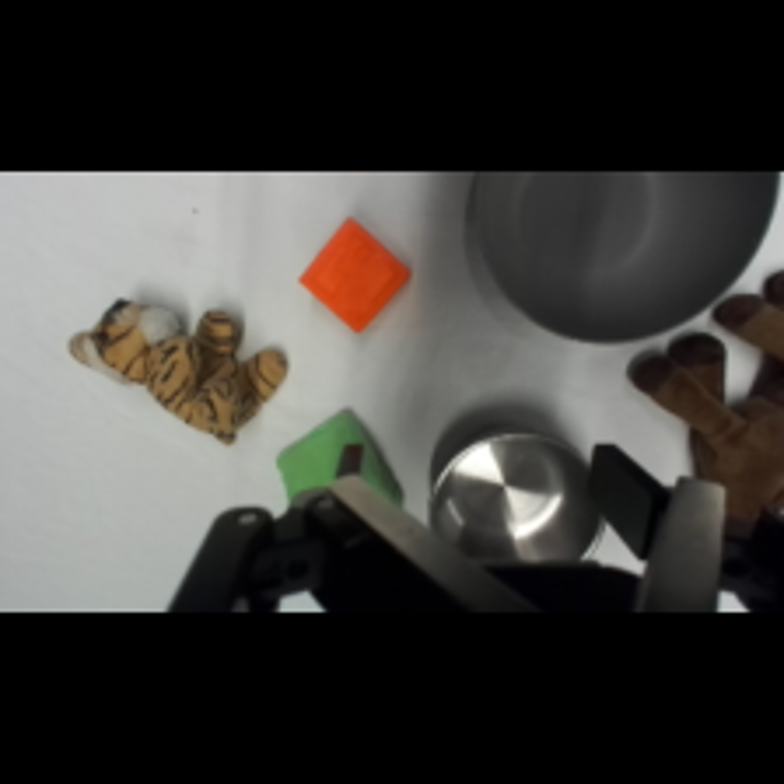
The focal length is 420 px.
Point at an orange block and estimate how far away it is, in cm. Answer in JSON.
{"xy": [355, 274], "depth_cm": 28.5}
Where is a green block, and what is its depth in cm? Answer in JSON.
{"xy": [313, 460], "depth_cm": 34.9}
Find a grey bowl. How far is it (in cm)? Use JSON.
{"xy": [596, 257], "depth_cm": 31.3}
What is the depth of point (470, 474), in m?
0.367
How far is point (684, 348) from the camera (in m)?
0.316
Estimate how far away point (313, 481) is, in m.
0.341
